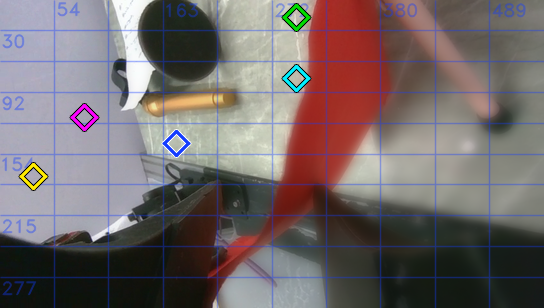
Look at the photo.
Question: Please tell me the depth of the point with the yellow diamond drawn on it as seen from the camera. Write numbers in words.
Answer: Fifty-six centimetres

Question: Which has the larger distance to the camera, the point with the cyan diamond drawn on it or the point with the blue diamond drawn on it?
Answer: The point with the blue diamond drawn on it

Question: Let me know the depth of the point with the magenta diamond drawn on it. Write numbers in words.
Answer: Sixty-two centimetres

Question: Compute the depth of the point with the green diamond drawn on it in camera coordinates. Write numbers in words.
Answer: Thirty-one centimetres

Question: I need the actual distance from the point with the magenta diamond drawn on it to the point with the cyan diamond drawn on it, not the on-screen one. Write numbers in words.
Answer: Fifty-three centimetres

